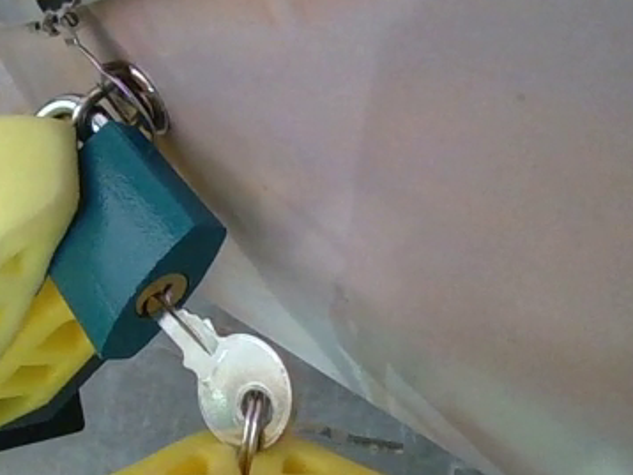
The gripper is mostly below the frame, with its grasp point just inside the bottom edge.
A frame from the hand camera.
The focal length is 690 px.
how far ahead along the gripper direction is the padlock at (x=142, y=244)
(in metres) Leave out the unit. 0.010
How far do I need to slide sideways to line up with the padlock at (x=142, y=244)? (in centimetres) 1.4 left
